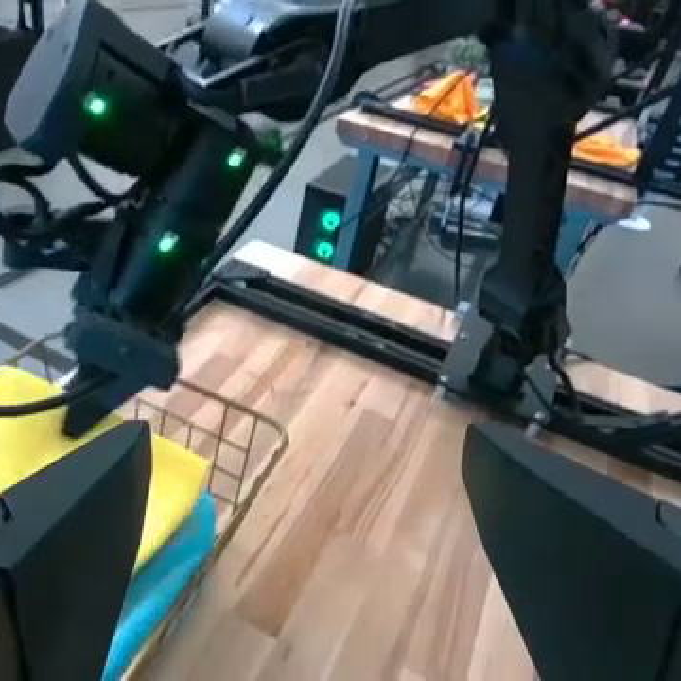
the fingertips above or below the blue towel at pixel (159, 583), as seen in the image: above
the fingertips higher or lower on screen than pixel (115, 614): higher
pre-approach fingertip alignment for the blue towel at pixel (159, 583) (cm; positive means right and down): [-7, +19]
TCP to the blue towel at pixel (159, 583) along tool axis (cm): 18
